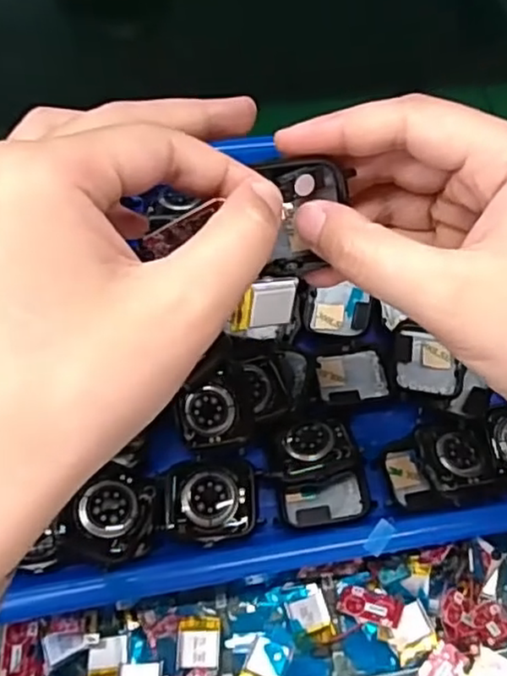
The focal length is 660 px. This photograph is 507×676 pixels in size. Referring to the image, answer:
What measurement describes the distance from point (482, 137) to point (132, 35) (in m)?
1.065

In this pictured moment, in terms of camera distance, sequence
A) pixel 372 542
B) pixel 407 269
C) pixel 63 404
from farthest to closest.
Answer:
pixel 372 542, pixel 407 269, pixel 63 404

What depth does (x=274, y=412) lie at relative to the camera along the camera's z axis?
0.322 meters

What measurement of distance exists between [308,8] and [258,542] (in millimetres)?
1230

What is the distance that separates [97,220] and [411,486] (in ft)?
0.707

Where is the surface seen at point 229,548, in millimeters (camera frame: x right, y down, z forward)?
(-10, 94, 302)

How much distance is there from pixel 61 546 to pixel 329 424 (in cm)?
12.9

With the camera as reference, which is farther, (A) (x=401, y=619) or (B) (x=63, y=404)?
(A) (x=401, y=619)

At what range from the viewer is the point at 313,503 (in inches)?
12.37

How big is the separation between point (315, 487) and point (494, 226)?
0.175 meters

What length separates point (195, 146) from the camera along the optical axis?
0.184 metres

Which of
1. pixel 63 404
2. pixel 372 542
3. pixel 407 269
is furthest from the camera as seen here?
pixel 372 542

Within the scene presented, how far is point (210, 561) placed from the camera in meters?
0.297

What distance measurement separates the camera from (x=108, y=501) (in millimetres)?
296

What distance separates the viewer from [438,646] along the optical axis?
11.31 inches

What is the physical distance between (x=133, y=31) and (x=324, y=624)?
1.050 metres

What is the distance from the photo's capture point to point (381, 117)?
0.189m

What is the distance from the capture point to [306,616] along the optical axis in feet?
0.983

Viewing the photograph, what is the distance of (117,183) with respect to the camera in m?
0.166

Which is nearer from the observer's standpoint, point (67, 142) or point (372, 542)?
point (67, 142)

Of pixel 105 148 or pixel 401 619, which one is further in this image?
pixel 401 619

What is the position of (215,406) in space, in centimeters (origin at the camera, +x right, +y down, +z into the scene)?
(-1.7, 3.1, 31.1)

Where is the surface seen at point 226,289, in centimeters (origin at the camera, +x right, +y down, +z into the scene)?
(-0.6, -1.3, 16.7)
